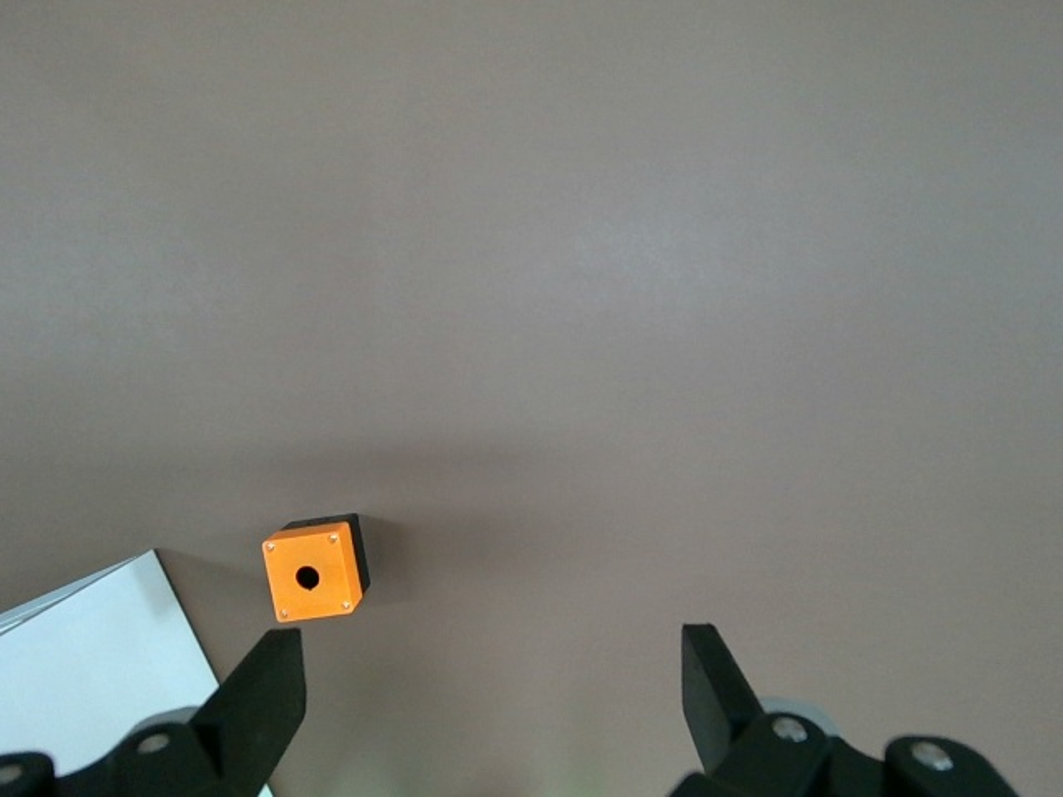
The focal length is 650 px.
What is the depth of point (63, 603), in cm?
51.0
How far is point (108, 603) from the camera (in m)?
0.557
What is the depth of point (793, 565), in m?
0.641
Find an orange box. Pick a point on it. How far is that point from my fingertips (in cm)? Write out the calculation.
Where the fingertips would meet: pixel (493, 635), depth ≈ 16.4 cm
Orange box: pixel (316, 557), depth ≈ 58.5 cm
Forward = object depth - fingertip depth = 58.5 - 16.4 = 42.1 cm
Right of the fingertips ≈ -18.9 cm
Down from the fingertips ≈ 8.3 cm
Total distance = √(forward² + right² + down²) = √(42.1² + (-18.9)² + 8.3²) = 46.9 cm
